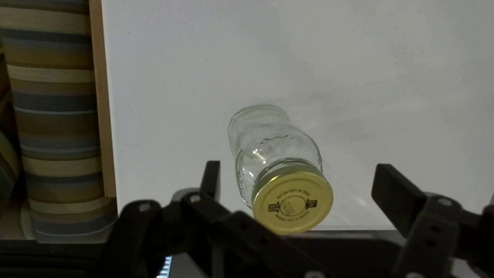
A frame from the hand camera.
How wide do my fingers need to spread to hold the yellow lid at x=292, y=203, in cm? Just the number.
6.4
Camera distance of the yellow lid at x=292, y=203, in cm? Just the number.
22.3
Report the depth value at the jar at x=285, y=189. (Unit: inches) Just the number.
8.6
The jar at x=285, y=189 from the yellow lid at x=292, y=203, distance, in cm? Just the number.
1.4
